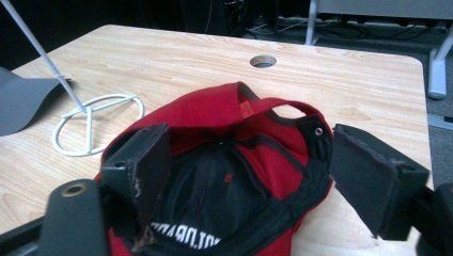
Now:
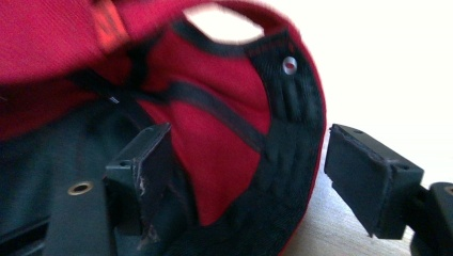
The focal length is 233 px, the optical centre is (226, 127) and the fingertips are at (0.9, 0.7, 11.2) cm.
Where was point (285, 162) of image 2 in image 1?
[316, 177]
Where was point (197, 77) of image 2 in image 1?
[271, 134]
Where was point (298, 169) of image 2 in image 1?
[323, 180]
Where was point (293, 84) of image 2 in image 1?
[320, 140]
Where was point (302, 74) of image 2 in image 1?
[325, 135]
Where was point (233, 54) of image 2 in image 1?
[289, 124]
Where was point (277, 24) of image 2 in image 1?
[313, 112]
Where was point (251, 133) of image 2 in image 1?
[298, 164]
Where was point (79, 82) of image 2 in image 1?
[202, 133]
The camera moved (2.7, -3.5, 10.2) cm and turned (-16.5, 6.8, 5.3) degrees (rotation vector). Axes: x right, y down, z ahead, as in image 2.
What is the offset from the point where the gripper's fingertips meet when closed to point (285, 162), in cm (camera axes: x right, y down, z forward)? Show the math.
Match in image 1: (316, 177)
Lens distortion: small
With the camera's turn undone = (316, 177) rotated by (16.5, -6.8, -5.3) degrees = (285, 102)
Shift in y = 102 - 162 = -60 px
Pixels from centre = 102 - 127 = -25 px
Depth = (focal length * move down - pixels from centre * move ahead) / shift = (233 * (-3.5) - (-25) * 10.2) / (-60) = (-815.5 - (-255)) / (-60) = -560.5 / (-60) = 9.3 cm
Right of the camera = (x - centre x) * depth / focal length = (285 - 226) * 9.3 / 233 = 2.4 cm
Down from the camera = (y - centre y) * depth / focal length = (162 - 127) * 9.3 / 233 = 1.4 cm
From the fingertips = (right, down, depth) - fingertips = (2.4, 1.4, 9.3) - (0.9, 0.7, 11.2) = (1.5, 0.7, -1.9) cm
Would the fingertips close on that exact spot? yes
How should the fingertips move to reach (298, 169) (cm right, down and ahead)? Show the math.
Match in image 1: (323, 180)
Lens distortion: small
With the camera's turn undone = (323, 180) rotated by (16.5, -6.8, -5.3) degrees = (292, 104)
Shift in y = 104 - 169 = -65 px
Pixels from centre = 104 - 127 = -23 px
Depth = (focal length * move down - pixels from centre * move ahead) / shift = (233 * (-3.5) - (-23) * 10.2) / (-65) = (-815.5 - (-234.6)) / (-65) = -580.9 / (-65) = 8.9 cm
Right of the camera = (x - centre x) * depth / focal length = (298 - 226) * 8.9 / 233 = 2.8 cm
Down from the camera = (y - centre y) * depth / focal length = (169 - 127) * 8.9 / 233 = 1.6 cm
From the fingertips = (right, down, depth) - fingertips = (2.8, 1.6, 8.9) - (0.9, 0.7, 11.2) = (1.9, 0.9, -2.3) cm
Would the fingertips close on that exact spot? yes
